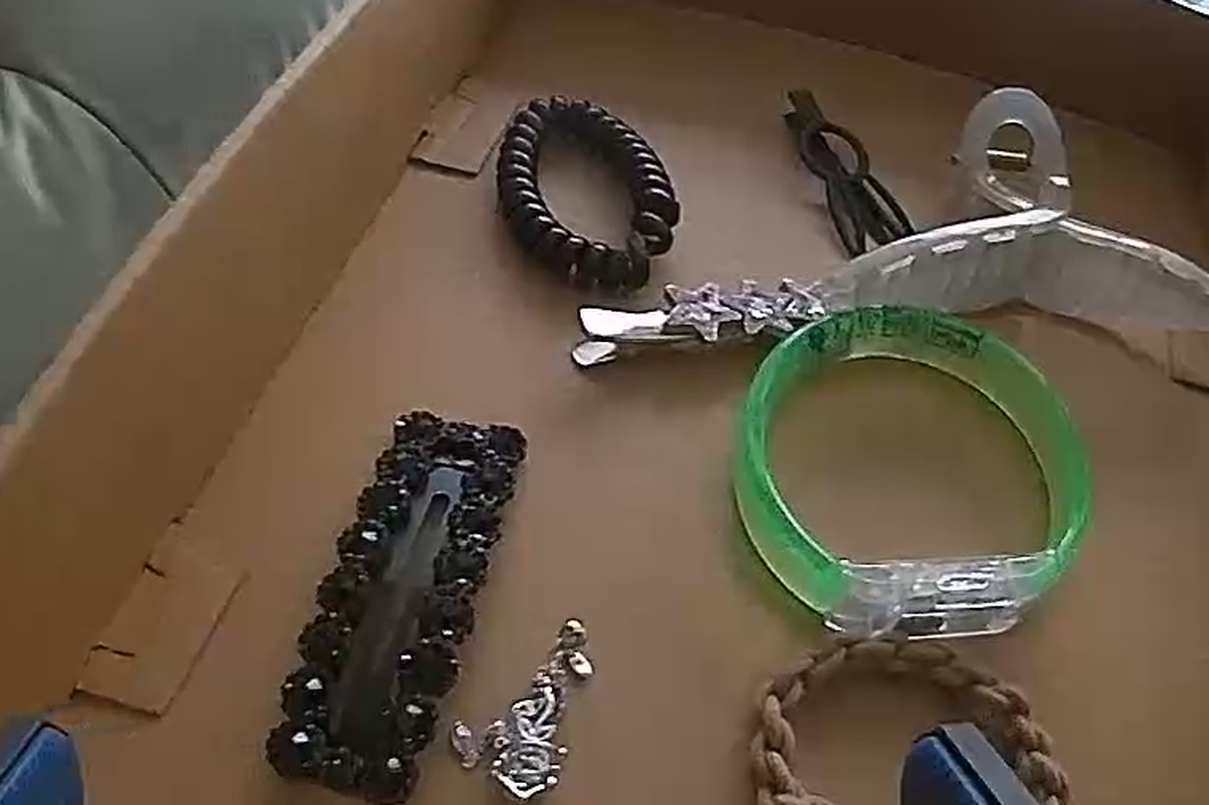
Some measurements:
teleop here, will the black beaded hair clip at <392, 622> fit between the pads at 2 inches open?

Yes

